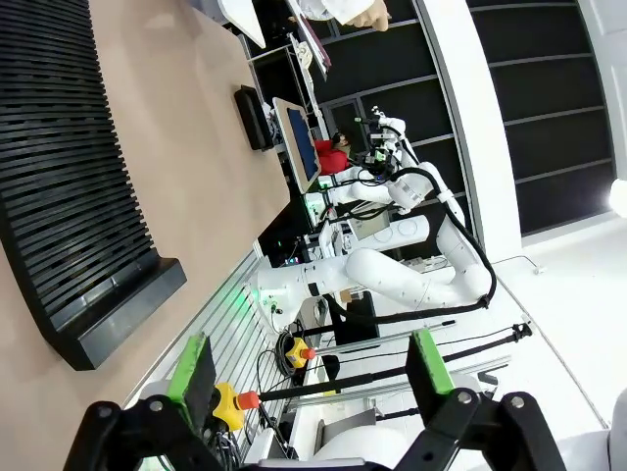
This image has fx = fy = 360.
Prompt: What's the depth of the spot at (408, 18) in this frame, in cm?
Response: roughly 415.0cm

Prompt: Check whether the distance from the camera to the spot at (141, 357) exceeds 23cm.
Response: yes

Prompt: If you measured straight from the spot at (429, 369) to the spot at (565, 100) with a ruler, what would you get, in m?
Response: roughly 6.038m

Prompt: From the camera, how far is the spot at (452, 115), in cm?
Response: roughly 458.4cm

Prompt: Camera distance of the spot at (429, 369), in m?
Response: roughly 0.115m

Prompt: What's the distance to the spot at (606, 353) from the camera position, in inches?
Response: roughly 95.1in

